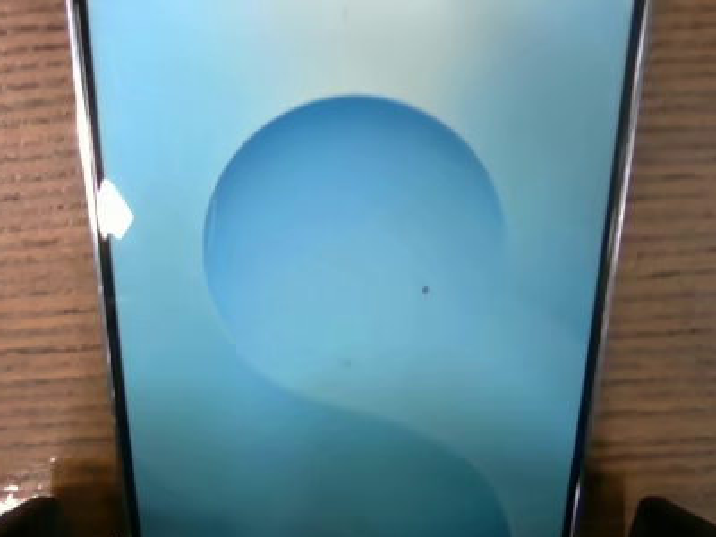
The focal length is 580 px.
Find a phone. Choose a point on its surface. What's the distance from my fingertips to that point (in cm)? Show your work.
Where the fingertips would meet: pixel (345, 529), depth ≈ 9.5 cm
Phone: pixel (357, 153), depth ≈ 7.9 cm
Forward = object depth − fingertip depth = 7.9 − 9.5 = -1.6 cm
Right of the fingertips ≈ 0.2 cm
Down from the fingertips ≈ -5.7 cm
Straight-line distance = √(forward² + right² + down²) = √((-1.6)² + 0.2² + (-5.7)²) = 5.9 cm
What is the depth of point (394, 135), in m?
0.079
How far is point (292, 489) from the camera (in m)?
0.093
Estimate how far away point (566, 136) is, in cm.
8.1
